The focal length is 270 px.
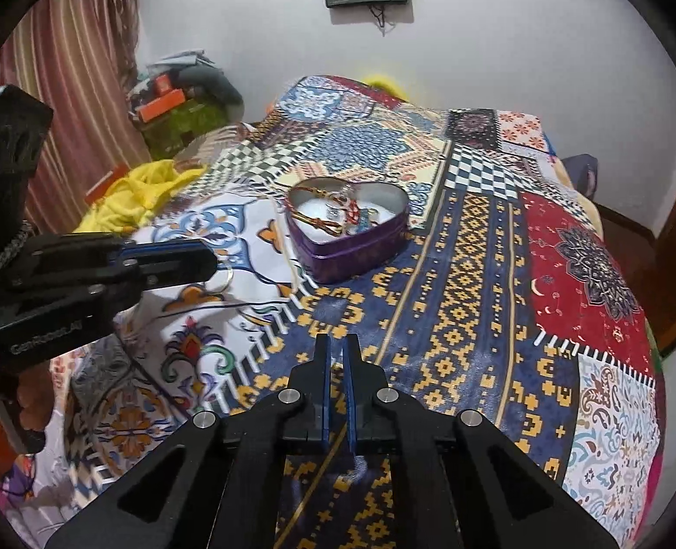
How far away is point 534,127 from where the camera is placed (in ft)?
1.56

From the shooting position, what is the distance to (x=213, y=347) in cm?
13.8

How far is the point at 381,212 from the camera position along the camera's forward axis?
205 millimetres

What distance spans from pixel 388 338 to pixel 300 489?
0.304ft

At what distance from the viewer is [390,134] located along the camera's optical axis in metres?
0.32

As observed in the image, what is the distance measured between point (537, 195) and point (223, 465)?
0.36 m

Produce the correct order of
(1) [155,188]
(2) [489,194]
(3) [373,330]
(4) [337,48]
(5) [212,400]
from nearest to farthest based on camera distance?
1. (5) [212,400]
2. (3) [373,330]
3. (2) [489,194]
4. (1) [155,188]
5. (4) [337,48]

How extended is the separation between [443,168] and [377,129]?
0.12 m

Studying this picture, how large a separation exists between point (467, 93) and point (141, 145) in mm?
1965

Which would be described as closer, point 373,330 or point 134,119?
point 373,330

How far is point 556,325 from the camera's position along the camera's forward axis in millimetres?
131

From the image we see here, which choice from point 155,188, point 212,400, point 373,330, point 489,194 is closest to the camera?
point 212,400

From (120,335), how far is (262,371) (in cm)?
11.6

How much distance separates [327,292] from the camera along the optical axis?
17.9 centimetres

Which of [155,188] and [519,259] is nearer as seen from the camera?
[519,259]

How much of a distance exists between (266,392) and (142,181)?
661 mm

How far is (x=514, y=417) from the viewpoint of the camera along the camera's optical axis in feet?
0.32

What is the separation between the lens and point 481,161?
0.28 m

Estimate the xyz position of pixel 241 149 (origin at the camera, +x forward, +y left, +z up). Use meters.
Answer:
(0.451, 0.183, 0.239)

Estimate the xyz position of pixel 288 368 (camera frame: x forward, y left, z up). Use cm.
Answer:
(14.2, 2.7, -5.2)

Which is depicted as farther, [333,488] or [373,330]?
[373,330]

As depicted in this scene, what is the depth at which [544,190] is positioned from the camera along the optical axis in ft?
1.04

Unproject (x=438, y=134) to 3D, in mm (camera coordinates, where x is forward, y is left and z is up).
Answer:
(537, -235, 327)
